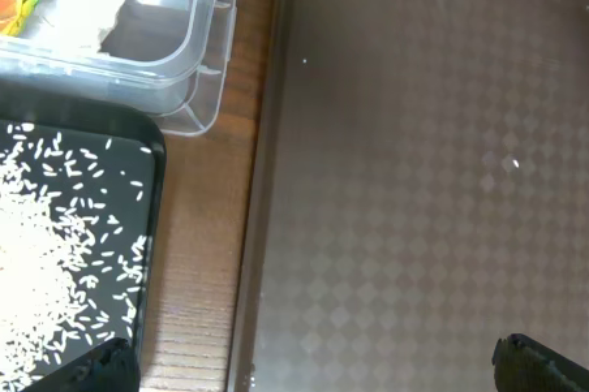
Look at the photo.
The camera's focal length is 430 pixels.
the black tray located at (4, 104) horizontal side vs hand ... Left
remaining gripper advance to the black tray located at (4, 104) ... 7 in
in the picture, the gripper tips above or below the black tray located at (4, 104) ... Below
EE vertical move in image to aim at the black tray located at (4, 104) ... Up
